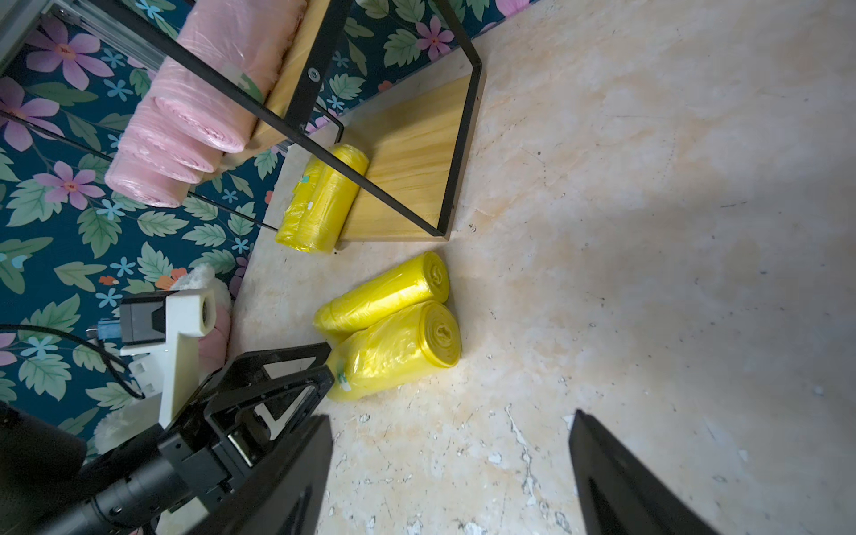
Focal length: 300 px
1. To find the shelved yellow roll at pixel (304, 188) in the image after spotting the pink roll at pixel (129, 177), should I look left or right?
right
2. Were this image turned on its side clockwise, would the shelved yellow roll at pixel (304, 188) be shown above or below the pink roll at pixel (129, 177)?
below
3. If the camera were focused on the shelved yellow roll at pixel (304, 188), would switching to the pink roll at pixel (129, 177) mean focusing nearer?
yes
